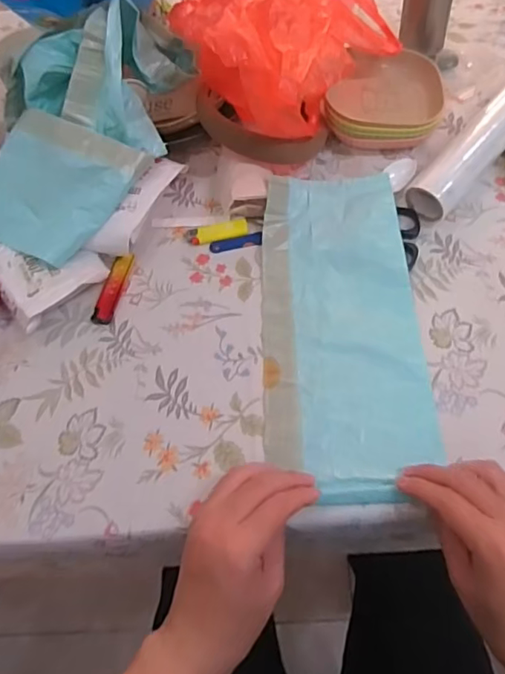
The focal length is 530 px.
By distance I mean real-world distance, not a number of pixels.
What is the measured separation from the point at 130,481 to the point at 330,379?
0.623ft

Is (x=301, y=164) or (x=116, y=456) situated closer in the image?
(x=116, y=456)

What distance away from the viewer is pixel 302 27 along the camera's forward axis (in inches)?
19.26

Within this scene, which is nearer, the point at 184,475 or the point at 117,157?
the point at 184,475

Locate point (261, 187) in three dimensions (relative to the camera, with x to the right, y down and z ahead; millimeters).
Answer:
(10, -165, 553)

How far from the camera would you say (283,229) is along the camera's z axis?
22.04 inches

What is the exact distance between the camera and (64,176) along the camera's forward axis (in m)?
0.542

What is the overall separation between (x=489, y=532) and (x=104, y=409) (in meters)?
0.323

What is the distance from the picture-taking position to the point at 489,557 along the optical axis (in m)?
0.379

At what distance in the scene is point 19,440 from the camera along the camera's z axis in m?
0.508

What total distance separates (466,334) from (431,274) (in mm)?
69

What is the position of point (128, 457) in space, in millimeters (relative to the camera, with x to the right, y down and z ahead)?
(-105, 94, 490)

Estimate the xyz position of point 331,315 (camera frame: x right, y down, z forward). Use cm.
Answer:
(7.8, -2.7, 52.2)

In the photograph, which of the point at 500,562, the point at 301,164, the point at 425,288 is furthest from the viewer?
the point at 301,164

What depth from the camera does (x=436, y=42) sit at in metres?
0.659

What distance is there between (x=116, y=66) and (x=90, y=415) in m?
0.342

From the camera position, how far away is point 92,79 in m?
0.522

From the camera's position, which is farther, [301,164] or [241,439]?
[301,164]

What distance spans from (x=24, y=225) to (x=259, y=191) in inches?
9.92

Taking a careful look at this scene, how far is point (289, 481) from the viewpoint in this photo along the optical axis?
434mm

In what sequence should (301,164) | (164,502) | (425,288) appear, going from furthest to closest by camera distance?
(301,164) > (425,288) > (164,502)

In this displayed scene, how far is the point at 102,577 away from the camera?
1210 millimetres

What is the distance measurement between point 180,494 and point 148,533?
37mm
